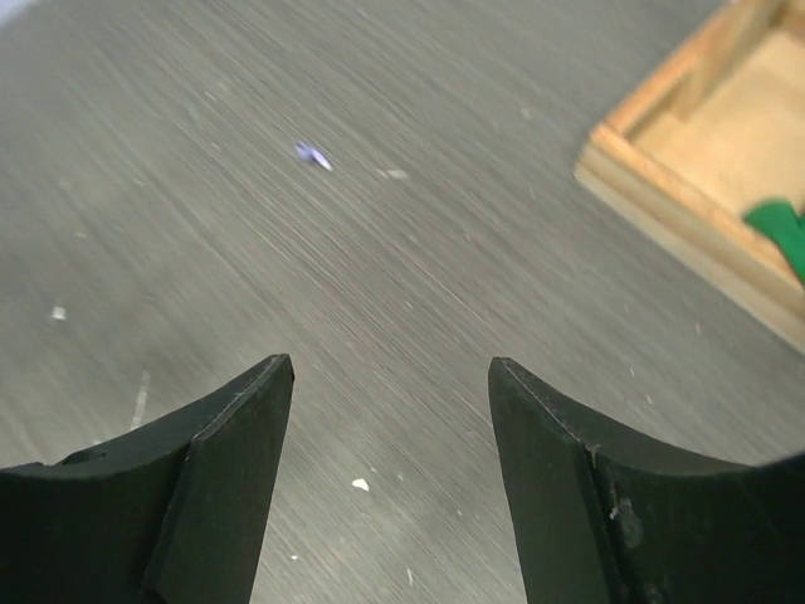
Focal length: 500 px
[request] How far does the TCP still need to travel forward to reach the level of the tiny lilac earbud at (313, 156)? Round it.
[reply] 28 centimetres.
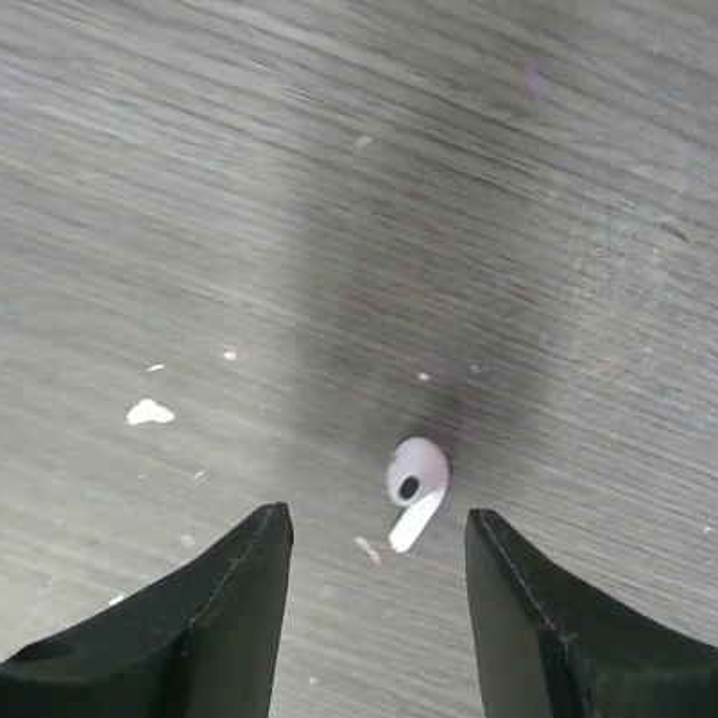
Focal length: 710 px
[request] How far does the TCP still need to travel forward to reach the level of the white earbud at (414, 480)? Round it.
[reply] 2 centimetres.
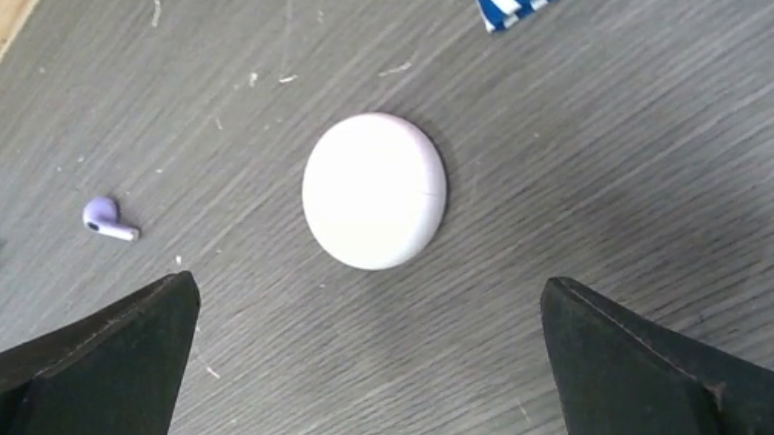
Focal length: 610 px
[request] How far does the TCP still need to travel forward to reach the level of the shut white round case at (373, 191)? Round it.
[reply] 4 centimetres.
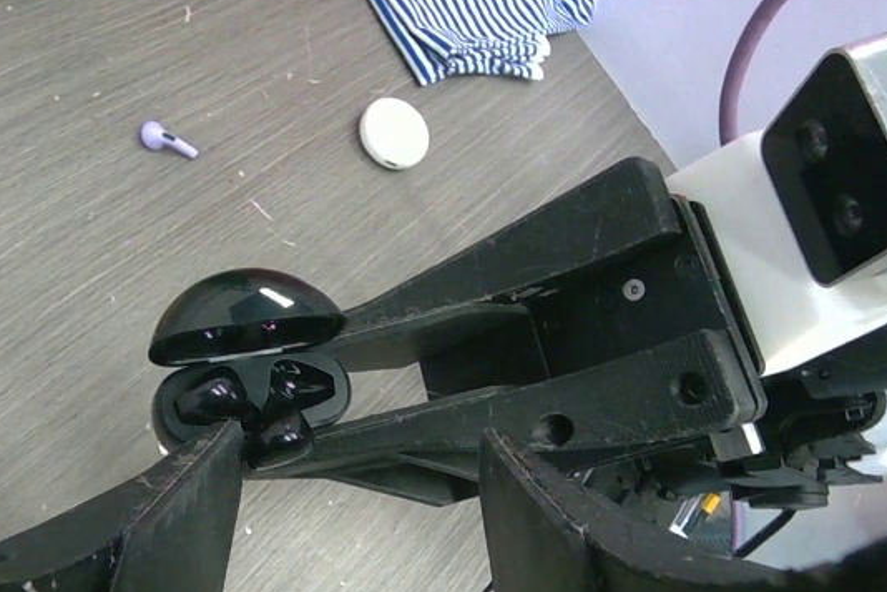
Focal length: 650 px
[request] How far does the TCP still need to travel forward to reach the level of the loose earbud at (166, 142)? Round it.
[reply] 25 centimetres.
